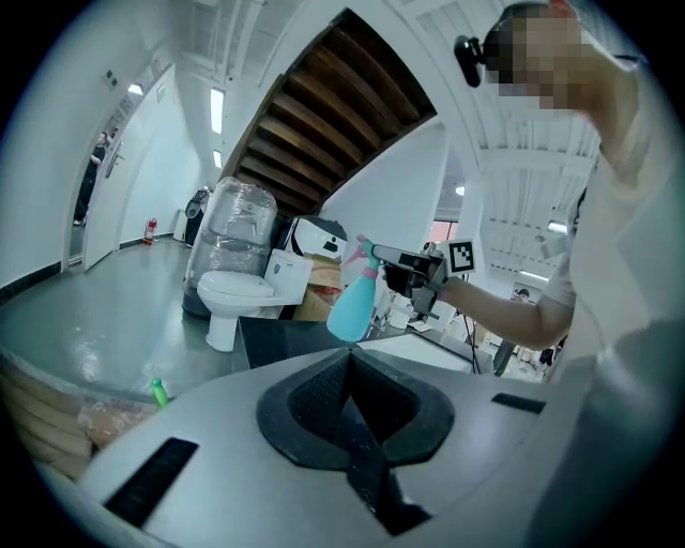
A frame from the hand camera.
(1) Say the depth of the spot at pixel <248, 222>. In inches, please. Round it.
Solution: Estimated at 42 inches.
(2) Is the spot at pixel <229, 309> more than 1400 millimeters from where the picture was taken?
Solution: No
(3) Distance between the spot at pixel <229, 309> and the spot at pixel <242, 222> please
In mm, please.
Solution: I'd say 644 millimeters.
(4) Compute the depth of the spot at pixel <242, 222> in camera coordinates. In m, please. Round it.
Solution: Looks like 1.03 meters.
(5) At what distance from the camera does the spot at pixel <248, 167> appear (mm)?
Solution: The spot at pixel <248, 167> sits about 1499 millimeters away.
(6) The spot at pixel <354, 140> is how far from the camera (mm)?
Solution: 1471 millimeters.
